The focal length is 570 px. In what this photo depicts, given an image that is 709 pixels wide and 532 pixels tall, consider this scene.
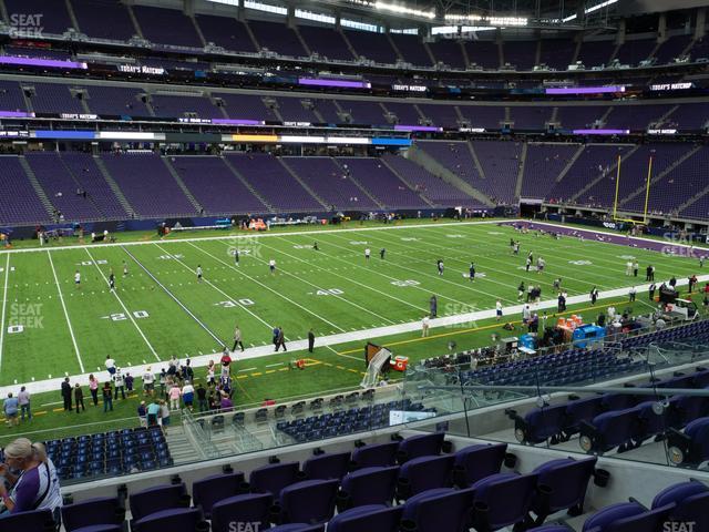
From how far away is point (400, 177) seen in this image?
2753 inches

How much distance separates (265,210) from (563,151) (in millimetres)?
41330

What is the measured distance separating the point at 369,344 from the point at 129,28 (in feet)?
196

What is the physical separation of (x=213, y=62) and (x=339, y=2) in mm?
17053

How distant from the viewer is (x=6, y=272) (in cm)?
3366

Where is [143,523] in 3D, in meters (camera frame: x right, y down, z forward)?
(-1.69, 2.06, 4.57)

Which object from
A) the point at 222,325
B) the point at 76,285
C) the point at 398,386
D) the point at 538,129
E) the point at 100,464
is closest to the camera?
the point at 100,464

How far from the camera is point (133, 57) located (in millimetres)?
65938

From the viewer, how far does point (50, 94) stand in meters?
57.8

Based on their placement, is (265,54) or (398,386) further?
(265,54)

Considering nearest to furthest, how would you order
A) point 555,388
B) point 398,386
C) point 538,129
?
1. point 555,388
2. point 398,386
3. point 538,129

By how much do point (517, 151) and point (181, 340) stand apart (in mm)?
63682

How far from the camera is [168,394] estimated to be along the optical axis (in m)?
18.1

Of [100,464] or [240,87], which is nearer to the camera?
[100,464]

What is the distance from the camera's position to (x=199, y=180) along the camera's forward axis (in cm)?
5831

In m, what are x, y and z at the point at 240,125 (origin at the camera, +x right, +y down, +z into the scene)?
(-13.00, -16.04, 65.50)

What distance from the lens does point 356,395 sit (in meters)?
16.1

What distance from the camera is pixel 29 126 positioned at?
180ft

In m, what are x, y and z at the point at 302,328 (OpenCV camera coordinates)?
(-2.31, 2.80, 25.61)

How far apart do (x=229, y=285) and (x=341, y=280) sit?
21.2ft

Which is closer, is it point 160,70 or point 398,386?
point 398,386

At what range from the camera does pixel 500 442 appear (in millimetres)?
7199

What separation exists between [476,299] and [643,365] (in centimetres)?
2031
